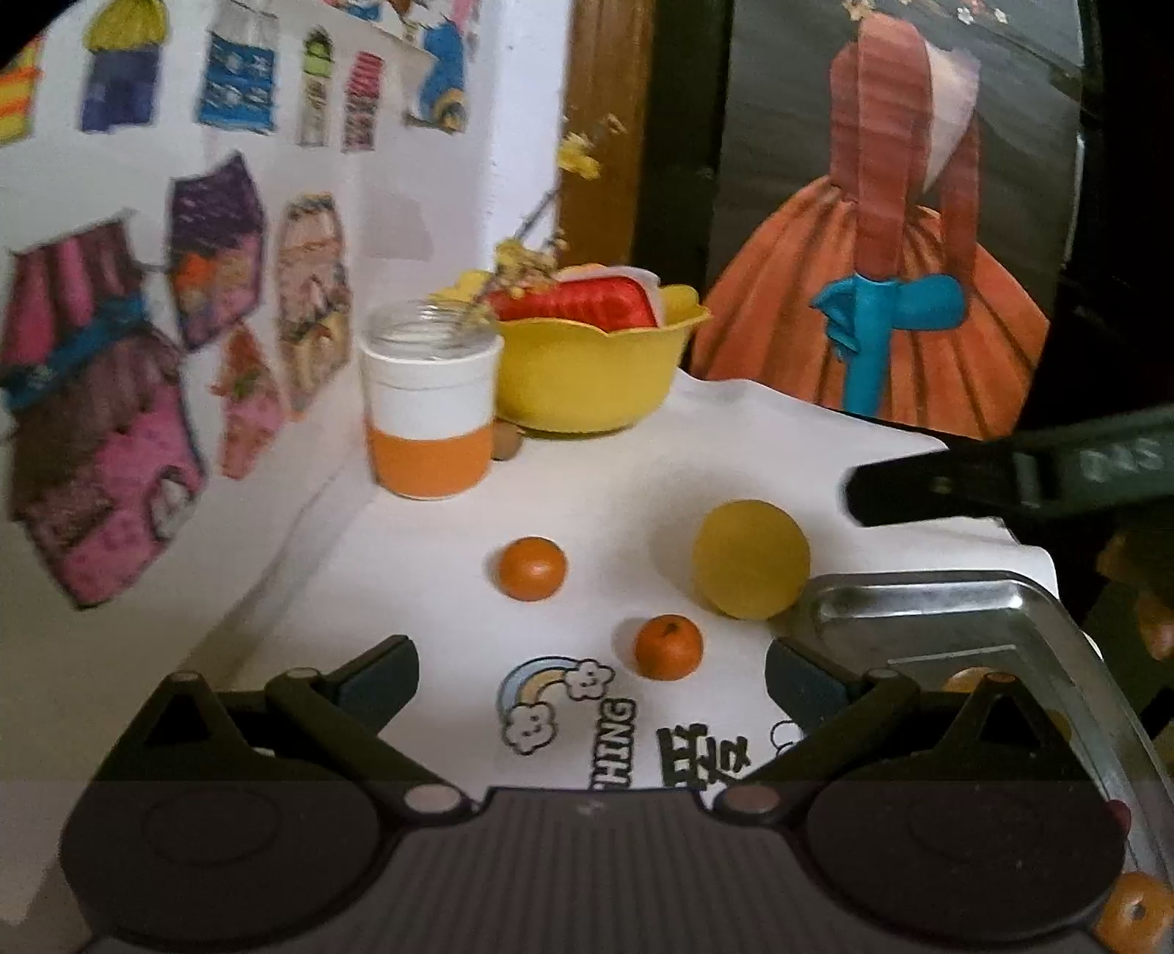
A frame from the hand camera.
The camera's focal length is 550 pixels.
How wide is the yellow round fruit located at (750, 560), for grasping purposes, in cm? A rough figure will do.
6 cm
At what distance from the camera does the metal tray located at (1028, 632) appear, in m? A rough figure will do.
0.25 m
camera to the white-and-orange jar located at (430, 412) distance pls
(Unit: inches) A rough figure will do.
11 in
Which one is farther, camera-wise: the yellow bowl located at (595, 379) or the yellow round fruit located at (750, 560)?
the yellow bowl
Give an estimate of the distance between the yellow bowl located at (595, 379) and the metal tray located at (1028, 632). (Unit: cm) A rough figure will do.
33 cm
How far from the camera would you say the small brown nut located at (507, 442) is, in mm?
363 mm
